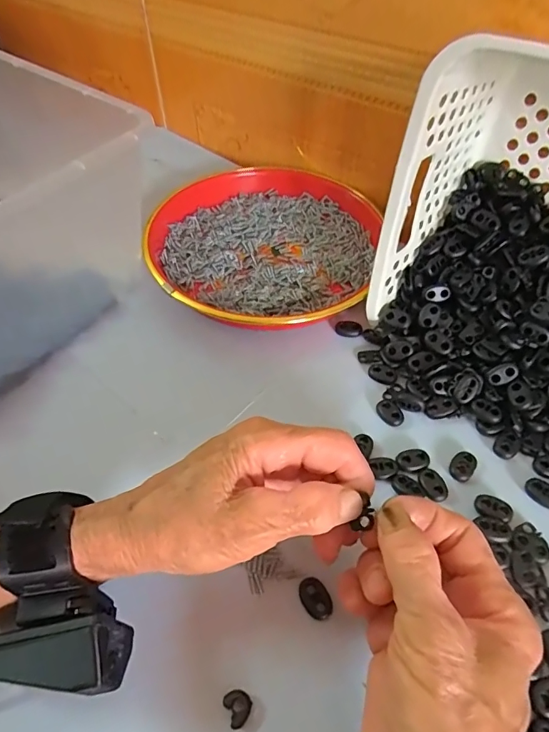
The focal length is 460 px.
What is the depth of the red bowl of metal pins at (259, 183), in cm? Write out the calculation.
Edges: (141, 243), (377, 242)
True size ~ 21.8 cm
Size in the image = sqrt((377 - 141)**2 + (243 - 242)**2) = 236 px
Depth = focal length * true size / size in the image = 460 * 21.8 / 236 = 42.5 cm
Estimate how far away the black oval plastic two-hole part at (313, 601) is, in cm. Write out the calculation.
Edges: (304, 578), (326, 620)
True size ~ 2.6 cm
Size in the image = sqrt((326 - 304)**2 + (620 - 578)**2) = 47 px
Depth = focal length * true size / size in the image = 460 * 2.6 / 47 = 25.4 cm
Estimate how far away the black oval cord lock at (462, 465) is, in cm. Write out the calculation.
Edges: (470, 452), (456, 480)
True size ~ 2.0 cm
Size in the image = sqrt((470 - 456)**2 + (480 - 452)**2) = 31 px
Depth = focal length * true size / size in the image = 460 * 2.0 / 31 = 29.7 cm
